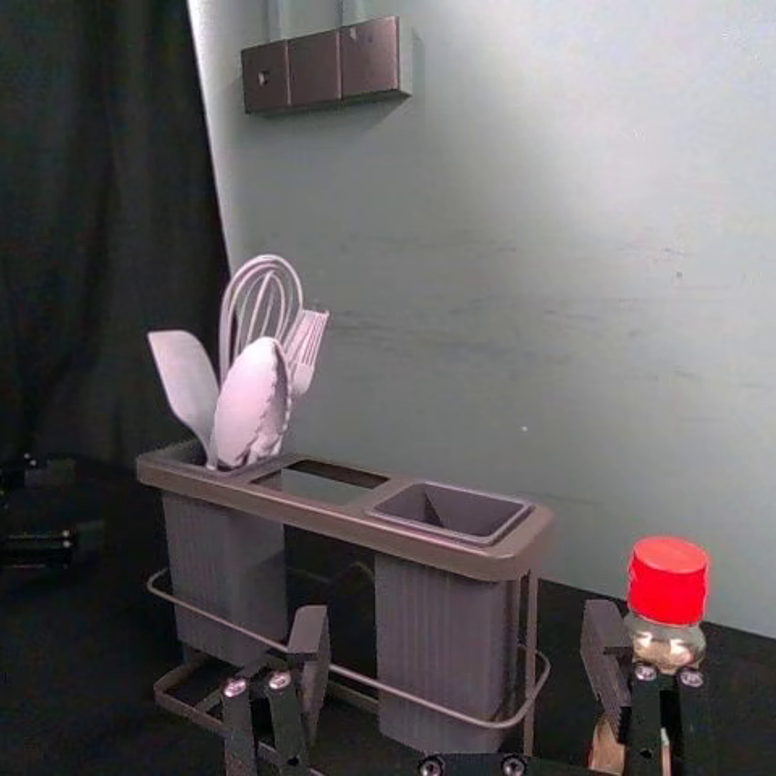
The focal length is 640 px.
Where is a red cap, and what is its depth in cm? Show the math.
Pixel: (668, 566)
Opposite edges: (663, 622), (671, 537)
Span in the image = √((671 - 663)² + (622 - 537)²) = 85 px
True span ≈ 3.5 cm
Distance = focal length · true span / span in the image = 640 · 3.5 / 85 = 26.4 cm
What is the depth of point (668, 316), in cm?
73.0
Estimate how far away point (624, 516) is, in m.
0.804
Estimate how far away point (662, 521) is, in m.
0.782
